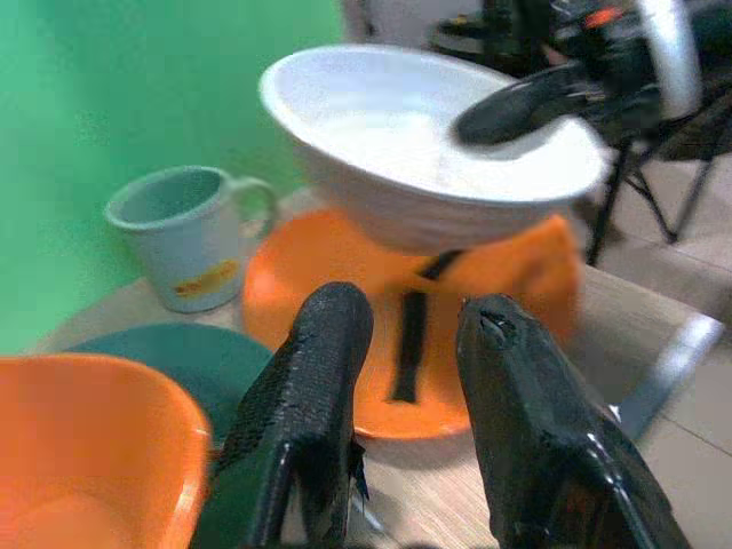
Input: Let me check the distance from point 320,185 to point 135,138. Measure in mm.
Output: about 224 millimetres
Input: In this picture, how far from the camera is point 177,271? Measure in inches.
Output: about 12.2 inches
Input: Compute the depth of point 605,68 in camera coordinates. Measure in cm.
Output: about 21.6 centimetres
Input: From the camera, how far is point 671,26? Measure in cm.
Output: about 19.4 centimetres
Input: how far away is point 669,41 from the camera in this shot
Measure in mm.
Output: about 196 millimetres
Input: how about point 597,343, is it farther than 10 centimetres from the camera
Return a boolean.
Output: true
